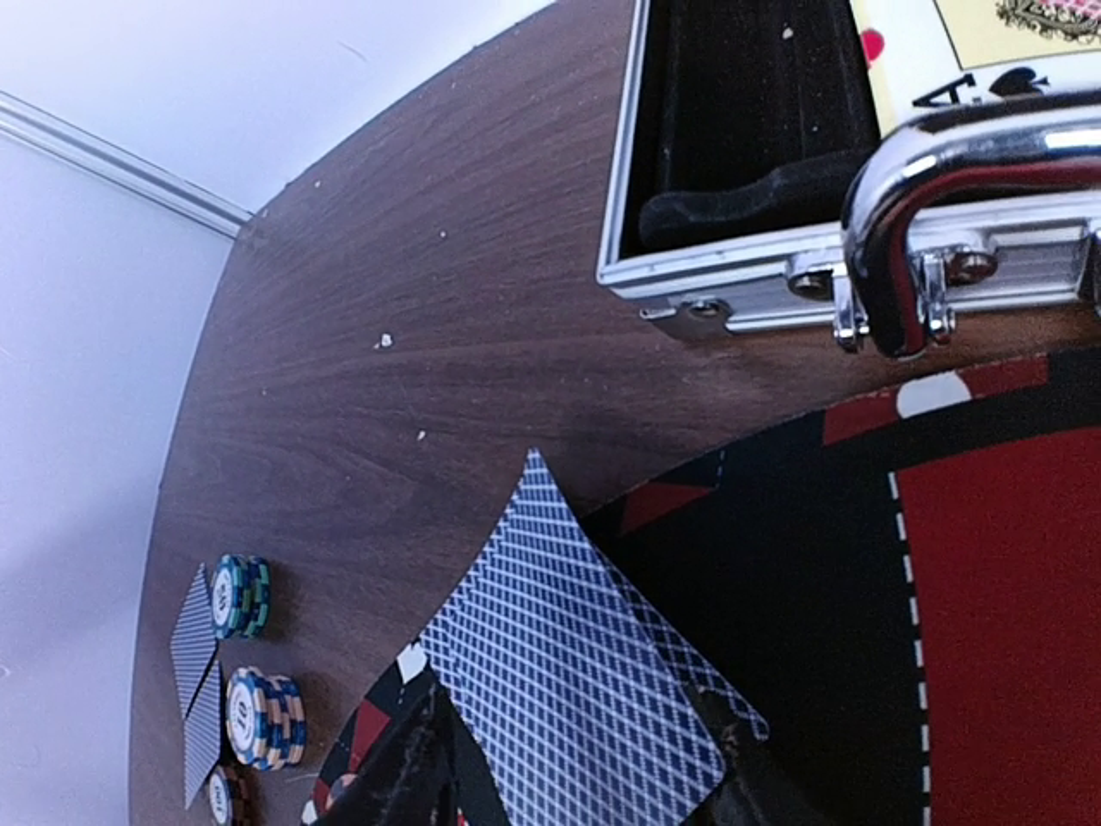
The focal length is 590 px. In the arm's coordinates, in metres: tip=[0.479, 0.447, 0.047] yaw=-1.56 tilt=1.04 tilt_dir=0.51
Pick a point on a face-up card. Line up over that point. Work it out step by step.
Face-up card: at (938, 52)
Where the gripper would land: (619, 713)
Gap right in the image ≈ 0.096 m
Gap up in the image ≈ 0.105 m
Image right, in the arm's axes = (cos(yaw), sin(yaw)) = (cos(-1.56), sin(-1.56)) = (0.011, -1.000)
Image up, in the arm's axes = (-sin(yaw), cos(yaw)) = (1.000, 0.011)
Move = gap right × image right + gap up × image up = 0.096 × (0.011, -1.000) + 0.105 × (1.000, 0.011) = (0.106, -0.095) m
Target = tip + move = (0.479, 0.447) + (0.106, -0.095) = (0.585, 0.352) m
Distance to move = √(0.106² + (-0.095)²) = 0.142 m
Lined up to begin with (within 0.02 m)? 0.142 ≥ 0.02, so no
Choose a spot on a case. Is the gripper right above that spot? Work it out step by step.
Case: at (762, 214)
Where the gripper would land: (619, 713)
Gap right in the image ≈ 0.051 m
Gap up in the image ≈ 0.075 m
Image right, in the arm's axes = (cos(yaw), sin(yaw)) = (cos(-1.56), sin(-1.56)) = (0.011, -1.000)
Image up, in the arm's axes = (-sin(yaw), cos(yaw)) = (1.000, 0.011)
Move = gap right × image right + gap up × image up = 0.051 × (0.011, -1.000) + 0.075 × (1.000, 0.011) = (0.076, -0.050) m
Target = tip + move = (0.479, 0.447) + (0.076, -0.050) = (0.555, 0.397) m
Distance to move = √(0.076² + (-0.050)²) = 0.091 m
Lined up (within 0.02 m)? 0.091 ≥ 0.02, so no
